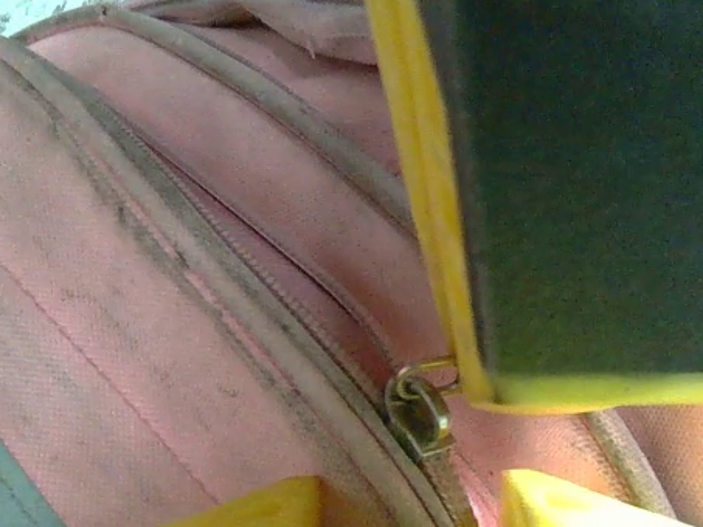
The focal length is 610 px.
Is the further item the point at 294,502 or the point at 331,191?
the point at 331,191

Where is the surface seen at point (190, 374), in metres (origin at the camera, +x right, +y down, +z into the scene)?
(-0.026, 0.018, 0.102)

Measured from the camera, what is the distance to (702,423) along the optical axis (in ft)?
0.402

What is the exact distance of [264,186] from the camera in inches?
4.90

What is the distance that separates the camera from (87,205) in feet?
0.368

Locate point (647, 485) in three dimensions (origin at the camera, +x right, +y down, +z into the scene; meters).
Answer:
(0.060, 0.045, 0.116)

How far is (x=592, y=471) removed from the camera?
11.6 cm

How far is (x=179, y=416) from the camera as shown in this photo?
0.332ft

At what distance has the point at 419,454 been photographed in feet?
0.279

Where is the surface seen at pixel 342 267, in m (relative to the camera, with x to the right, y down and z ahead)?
(-0.002, 0.001, 0.114)

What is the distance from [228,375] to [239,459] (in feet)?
0.044

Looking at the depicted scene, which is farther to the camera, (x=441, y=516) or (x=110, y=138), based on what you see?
(x=110, y=138)

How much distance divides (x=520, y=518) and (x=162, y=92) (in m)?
0.111

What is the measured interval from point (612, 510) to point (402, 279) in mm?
54

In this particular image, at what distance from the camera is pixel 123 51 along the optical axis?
141 millimetres

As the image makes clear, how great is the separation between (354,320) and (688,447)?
7.9 centimetres

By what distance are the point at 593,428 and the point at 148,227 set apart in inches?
3.64

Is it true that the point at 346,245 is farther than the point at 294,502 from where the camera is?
Yes

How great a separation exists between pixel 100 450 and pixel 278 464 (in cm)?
3.1

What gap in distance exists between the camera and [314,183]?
0.125 m

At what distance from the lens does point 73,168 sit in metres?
0.114
